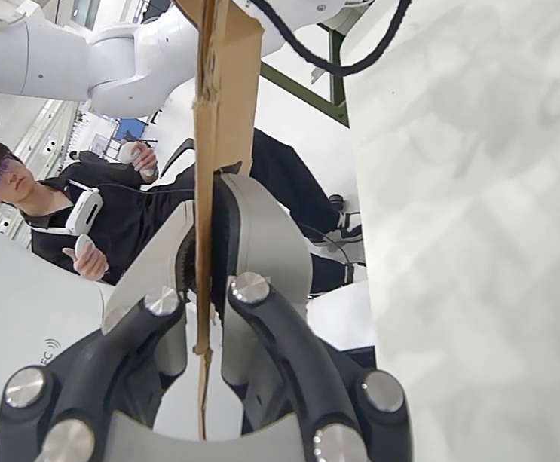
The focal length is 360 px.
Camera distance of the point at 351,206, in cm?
138.4 centimetres
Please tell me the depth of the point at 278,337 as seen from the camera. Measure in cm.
7.9 centimetres
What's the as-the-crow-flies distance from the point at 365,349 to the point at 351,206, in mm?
799 millimetres
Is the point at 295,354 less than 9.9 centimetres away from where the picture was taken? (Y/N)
Y
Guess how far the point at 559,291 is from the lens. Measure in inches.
8.8 inches
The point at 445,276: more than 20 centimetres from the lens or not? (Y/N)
Y
